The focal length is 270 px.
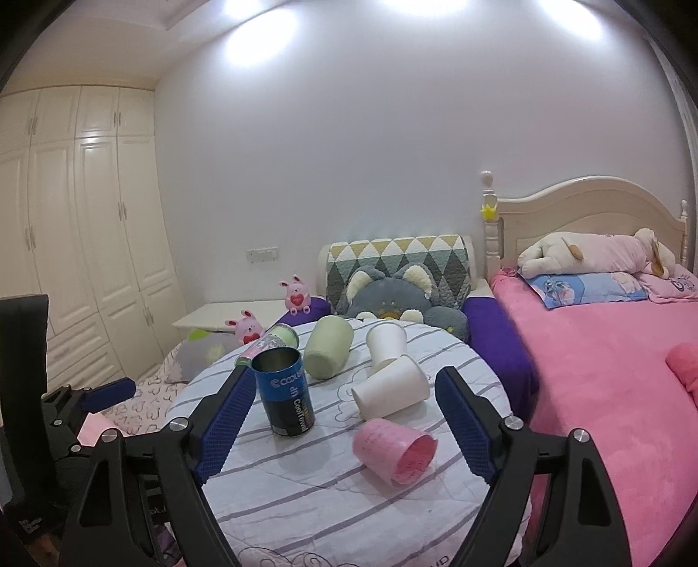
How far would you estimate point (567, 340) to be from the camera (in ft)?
1.908

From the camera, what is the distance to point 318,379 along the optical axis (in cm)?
43.6

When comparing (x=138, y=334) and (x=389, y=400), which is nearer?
(x=389, y=400)

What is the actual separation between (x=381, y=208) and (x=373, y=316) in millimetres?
557

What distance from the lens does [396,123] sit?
1.064 m

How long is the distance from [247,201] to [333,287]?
770 mm

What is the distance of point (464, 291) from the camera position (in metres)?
1.052

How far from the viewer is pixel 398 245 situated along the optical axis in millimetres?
1208

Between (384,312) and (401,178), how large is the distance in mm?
646

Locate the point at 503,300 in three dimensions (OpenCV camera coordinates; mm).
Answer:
(633, 8, 948)

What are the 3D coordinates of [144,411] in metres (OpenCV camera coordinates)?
(-0.970, 0.546, 0.945)

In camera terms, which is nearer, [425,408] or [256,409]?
[425,408]

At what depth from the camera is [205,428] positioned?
0.235ft

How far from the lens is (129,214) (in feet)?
4.680

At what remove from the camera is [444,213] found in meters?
1.169

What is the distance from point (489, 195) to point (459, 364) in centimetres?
96.6

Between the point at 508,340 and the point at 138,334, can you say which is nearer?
the point at 508,340
